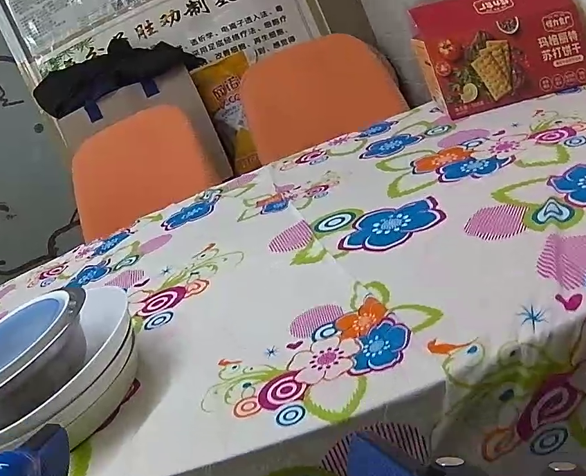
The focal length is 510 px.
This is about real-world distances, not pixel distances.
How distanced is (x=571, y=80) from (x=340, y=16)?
1118mm

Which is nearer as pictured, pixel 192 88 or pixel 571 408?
pixel 571 408

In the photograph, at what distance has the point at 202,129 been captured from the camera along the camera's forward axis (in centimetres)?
144.5

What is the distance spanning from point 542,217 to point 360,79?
36.16 inches

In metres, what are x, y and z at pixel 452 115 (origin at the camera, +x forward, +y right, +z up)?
(0.651, 0.213, 0.165)

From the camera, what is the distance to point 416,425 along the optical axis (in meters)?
0.245

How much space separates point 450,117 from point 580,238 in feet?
1.270

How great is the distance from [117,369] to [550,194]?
0.346 metres

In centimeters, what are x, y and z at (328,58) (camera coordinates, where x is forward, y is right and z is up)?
(119.3, 9.5, 43.2)

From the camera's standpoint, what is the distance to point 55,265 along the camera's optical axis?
74.5 cm

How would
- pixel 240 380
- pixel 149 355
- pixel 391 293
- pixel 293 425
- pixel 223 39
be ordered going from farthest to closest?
1. pixel 223 39
2. pixel 149 355
3. pixel 391 293
4. pixel 240 380
5. pixel 293 425

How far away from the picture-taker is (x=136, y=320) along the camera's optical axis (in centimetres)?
44.0

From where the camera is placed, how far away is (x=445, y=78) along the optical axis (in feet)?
2.078

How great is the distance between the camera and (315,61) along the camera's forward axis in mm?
1194

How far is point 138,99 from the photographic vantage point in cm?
141.7

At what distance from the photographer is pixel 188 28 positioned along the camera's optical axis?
1540 mm

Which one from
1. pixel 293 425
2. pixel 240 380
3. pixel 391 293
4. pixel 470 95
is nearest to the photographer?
pixel 293 425

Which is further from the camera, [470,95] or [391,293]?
[470,95]

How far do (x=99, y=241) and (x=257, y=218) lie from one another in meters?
0.320

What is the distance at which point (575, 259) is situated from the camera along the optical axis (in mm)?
284

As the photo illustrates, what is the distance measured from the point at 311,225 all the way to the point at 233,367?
20.4cm

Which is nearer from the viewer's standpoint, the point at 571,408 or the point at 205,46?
the point at 571,408

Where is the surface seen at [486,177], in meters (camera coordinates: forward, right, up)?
(0.447, 0.176, 0.058)
